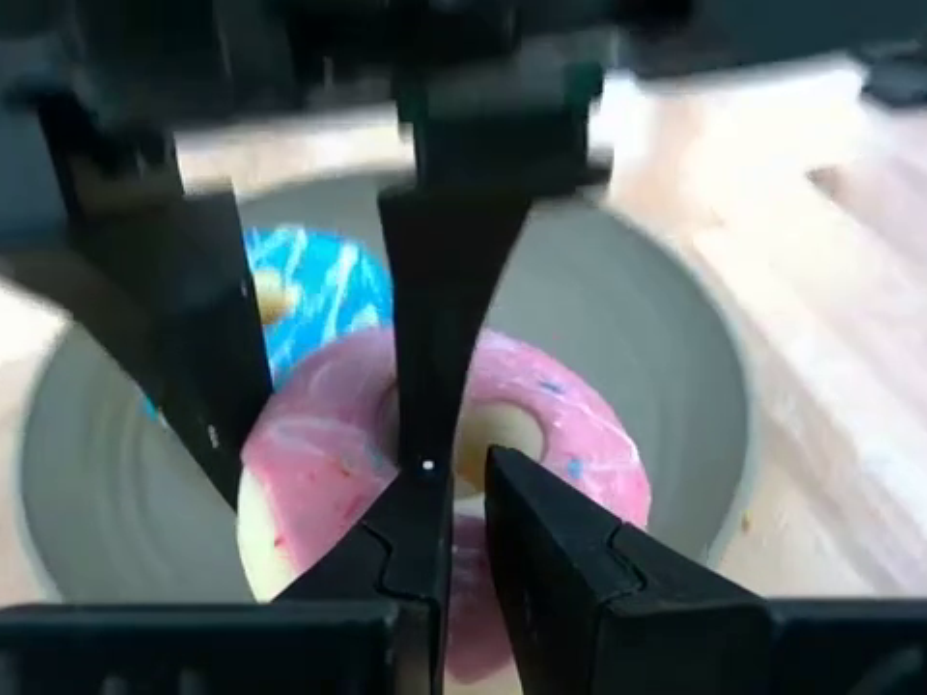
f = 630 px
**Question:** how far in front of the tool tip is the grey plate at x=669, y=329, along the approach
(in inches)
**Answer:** About 3.5 inches

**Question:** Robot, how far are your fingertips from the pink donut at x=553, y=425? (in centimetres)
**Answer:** About 2.4 centimetres

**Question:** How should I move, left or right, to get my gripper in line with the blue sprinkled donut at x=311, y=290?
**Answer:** Left

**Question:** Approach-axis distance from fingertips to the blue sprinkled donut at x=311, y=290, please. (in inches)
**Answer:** About 3.7 inches

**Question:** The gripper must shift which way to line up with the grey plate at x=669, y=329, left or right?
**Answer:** Right

